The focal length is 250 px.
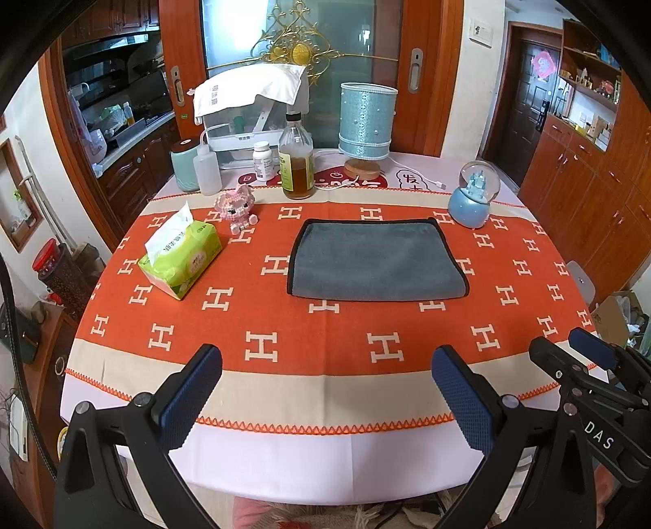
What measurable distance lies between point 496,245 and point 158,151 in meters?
2.085

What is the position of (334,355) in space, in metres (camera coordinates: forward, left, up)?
(0.328, -0.014, -0.107)

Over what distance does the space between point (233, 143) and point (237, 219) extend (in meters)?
0.287

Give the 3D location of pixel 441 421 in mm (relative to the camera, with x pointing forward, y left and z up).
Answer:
(261, -154, -191)

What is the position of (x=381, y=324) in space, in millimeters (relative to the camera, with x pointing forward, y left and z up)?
(356, -84, -71)

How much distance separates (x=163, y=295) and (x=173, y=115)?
1992 mm

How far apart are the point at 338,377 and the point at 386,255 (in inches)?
8.88

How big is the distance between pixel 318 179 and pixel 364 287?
0.366 meters

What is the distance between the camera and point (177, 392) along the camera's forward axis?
0.072 metres

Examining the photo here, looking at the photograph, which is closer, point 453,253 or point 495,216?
point 453,253

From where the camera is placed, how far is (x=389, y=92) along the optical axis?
435 millimetres

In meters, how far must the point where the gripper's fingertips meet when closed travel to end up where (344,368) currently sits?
0.207

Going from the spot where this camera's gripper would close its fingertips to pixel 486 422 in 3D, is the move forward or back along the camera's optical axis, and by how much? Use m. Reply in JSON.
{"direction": "back", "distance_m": 0.071}

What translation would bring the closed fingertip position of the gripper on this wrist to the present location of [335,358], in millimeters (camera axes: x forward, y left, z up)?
(194, -15, -76)

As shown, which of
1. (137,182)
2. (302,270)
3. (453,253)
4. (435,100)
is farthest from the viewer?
(137,182)

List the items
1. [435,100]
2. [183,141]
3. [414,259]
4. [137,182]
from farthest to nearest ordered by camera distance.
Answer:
[137,182]
[435,100]
[183,141]
[414,259]

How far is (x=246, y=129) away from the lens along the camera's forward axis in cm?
58.5

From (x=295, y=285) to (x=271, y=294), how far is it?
5.2 centimetres

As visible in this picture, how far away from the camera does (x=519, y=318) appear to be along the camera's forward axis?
1.157 ft

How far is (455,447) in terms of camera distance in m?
0.236

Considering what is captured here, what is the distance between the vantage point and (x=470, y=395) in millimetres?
73

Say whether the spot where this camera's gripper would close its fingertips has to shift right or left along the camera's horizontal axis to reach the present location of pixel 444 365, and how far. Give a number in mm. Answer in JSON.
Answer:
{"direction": "right", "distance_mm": 54}

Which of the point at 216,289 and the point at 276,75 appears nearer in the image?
the point at 216,289

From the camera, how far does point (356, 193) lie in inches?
22.57

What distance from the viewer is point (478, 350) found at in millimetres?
322

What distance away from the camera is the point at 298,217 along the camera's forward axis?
514 millimetres
